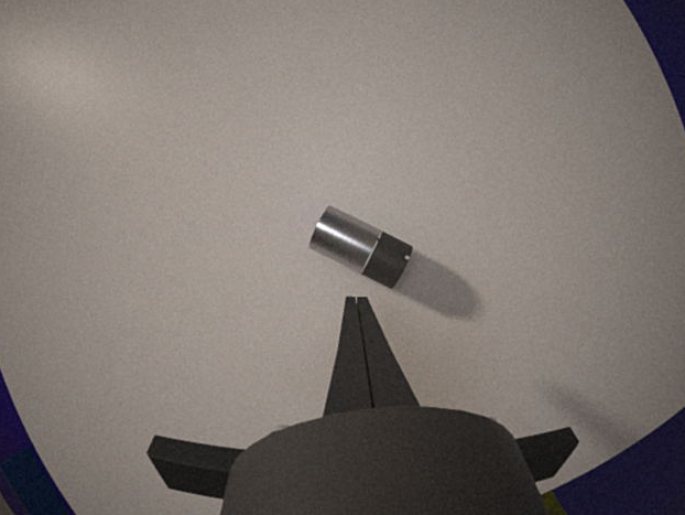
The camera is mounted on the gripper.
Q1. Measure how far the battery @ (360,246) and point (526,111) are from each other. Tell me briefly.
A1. distance from the battery @ (360,246) to point (526,111) is roughly 14.0 cm

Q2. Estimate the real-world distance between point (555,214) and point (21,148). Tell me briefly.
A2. The 3D distance between point (555,214) and point (21,148) comes to 46.9 cm.

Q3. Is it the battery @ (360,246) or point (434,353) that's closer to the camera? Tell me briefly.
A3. Comparing the battery @ (360,246) with point (434,353), the nearer to the camera is the battery @ (360,246).

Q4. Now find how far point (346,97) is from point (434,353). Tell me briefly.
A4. Point (346,97) lies at a distance from point (434,353) of about 16.4 cm.

